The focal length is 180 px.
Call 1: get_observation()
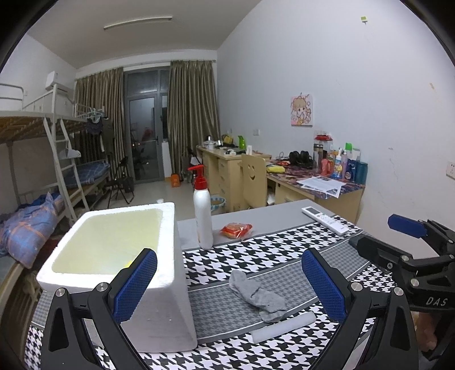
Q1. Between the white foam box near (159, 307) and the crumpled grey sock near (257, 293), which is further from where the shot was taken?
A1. The crumpled grey sock

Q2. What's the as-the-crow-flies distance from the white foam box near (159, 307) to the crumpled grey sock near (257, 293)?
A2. 0.6 feet

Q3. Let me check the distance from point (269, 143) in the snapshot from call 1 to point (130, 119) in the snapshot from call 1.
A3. 10.1 feet

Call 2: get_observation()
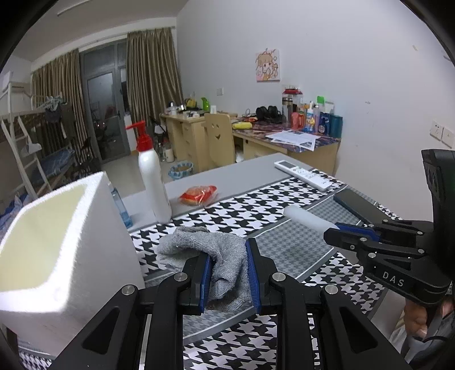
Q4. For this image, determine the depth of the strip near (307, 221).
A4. 0.6 feet

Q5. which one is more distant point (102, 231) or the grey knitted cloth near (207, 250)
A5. Point (102, 231)

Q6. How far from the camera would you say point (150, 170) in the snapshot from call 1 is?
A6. 12.1 feet

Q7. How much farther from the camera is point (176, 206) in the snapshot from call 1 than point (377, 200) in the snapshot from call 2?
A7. 5.4 feet

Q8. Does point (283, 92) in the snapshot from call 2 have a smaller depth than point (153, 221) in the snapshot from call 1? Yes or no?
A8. No

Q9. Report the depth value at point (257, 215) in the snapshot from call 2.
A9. 1.1 feet

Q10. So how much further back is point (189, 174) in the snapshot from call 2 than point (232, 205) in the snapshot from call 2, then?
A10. 4.4 feet

